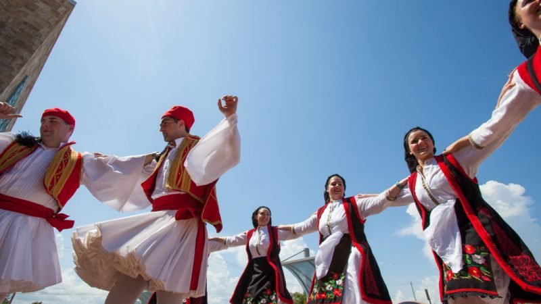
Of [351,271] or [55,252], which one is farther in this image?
[351,271]

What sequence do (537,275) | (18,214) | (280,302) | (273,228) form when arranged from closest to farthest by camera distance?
(537,275), (18,214), (280,302), (273,228)

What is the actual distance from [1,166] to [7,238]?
65 centimetres

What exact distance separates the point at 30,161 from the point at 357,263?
119 inches

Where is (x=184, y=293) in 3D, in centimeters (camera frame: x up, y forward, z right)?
(-85, 185, -51)

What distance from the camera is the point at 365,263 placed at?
116 inches

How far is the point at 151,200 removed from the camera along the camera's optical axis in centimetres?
242

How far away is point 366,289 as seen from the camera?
2.77 meters

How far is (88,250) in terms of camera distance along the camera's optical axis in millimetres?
1867

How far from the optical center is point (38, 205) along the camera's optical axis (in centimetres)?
236

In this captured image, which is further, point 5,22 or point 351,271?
point 5,22

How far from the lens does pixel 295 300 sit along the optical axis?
25344 millimetres

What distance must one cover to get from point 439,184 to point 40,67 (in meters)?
10.3

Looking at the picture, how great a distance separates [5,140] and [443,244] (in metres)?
3.54

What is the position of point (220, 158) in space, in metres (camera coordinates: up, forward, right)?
(-0.04, 2.09, -0.33)

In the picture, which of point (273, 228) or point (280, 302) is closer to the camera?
point (280, 302)

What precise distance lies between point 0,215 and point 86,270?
0.81 meters

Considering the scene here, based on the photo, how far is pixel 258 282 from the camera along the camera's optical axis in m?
4.08

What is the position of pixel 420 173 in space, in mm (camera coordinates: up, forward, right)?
(-173, 2527, 1225)

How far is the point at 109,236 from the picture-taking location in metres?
1.80

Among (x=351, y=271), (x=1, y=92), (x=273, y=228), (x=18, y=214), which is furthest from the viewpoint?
(x=1, y=92)

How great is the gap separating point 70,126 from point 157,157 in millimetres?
1023

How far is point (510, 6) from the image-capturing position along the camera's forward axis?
172cm
